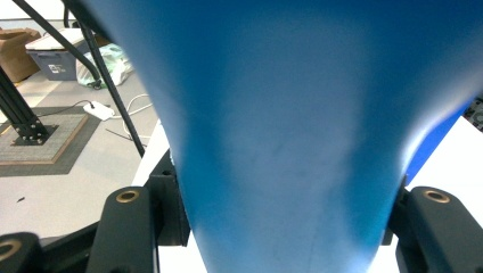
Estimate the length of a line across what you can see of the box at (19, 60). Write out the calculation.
Physical size ≈ 43.3 cm
Edge pixels: (19, 29), (19, 80)
Size in the image = 80 - 29 = 51 px
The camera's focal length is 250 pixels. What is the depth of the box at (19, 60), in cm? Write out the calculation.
Depth = focal length × physical size / size in the image = 250 × 43.3 / 51 = 212.3 cm
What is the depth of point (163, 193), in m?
0.080
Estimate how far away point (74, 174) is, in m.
1.300
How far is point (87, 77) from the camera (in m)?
1.918
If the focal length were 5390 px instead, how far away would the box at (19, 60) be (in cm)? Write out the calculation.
Depth = focal length × physical size / size in the image = 5390 × 43.3 / 51 = 4576.2 cm
